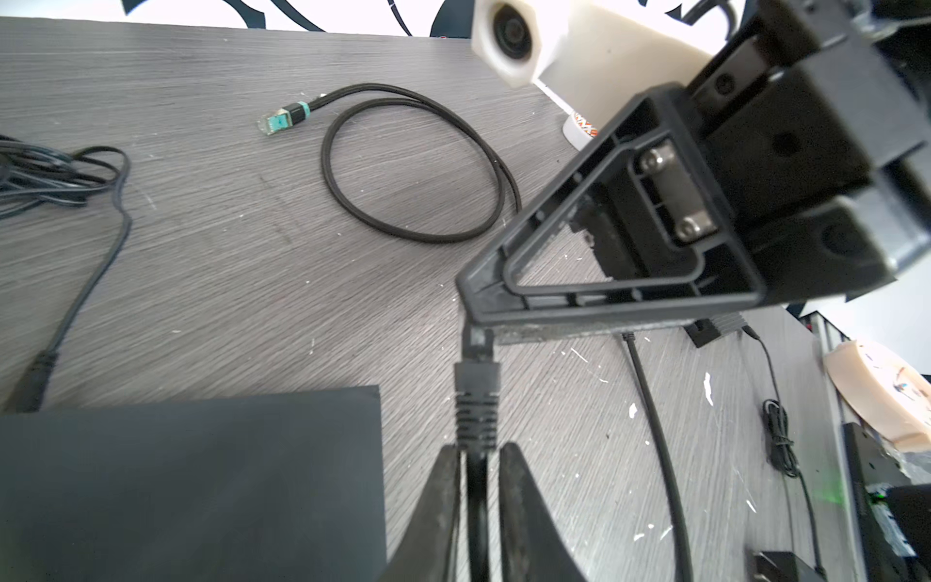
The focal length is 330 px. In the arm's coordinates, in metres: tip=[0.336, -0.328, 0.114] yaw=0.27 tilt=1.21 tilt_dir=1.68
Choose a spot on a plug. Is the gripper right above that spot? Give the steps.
Plug: at (476, 384)
Where the gripper would land: (473, 466)
Offset right in the picture: about -0.006 m
Offset up in the picture: about 0.015 m
Picture right, in the arm's axes = (cos(yaw), sin(yaw)) = (cos(0.27), sin(0.27)) = (0.964, 0.267)
Picture up, in the arm's axes = (-sin(yaw), cos(yaw)) = (-0.267, 0.964)
Move = offset right * picture right + offset up * picture up = -0.006 * (0.964, 0.267) + 0.015 * (-0.267, 0.964) = (-0.010, 0.013) m
Target = tip + move = (0.336, -0.328) + (-0.010, 0.013) = (0.326, -0.315) m
Distance to move = sqrt((-0.010)^2 + 0.013^2) = 0.016 m
Lined up (within 0.02 m)? 0.016 < 0.02, so yes
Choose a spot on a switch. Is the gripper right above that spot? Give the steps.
Switch: at (192, 483)
Where the gripper would land: (473, 466)
Offset right in the picture: about -0.085 m
Offset up in the picture: about 0.003 m
Picture right, in the arm's axes = (cos(yaw), sin(yaw)) = (cos(0.27), sin(0.27)) = (0.964, 0.267)
Picture up, in the arm's axes = (-sin(yaw), cos(yaw)) = (-0.267, 0.964)
Move = offset right * picture right + offset up * picture up = -0.085 * (0.964, 0.267) + 0.003 * (-0.267, 0.964) = (-0.083, -0.020) m
Target = tip + move = (0.336, -0.328) + (-0.083, -0.020) = (0.253, -0.348) m
Distance to move = sqrt((-0.083)^2 + (-0.020)^2) = 0.085 m
Lined up (within 0.02 m)? 0.085 >= 0.02, so no
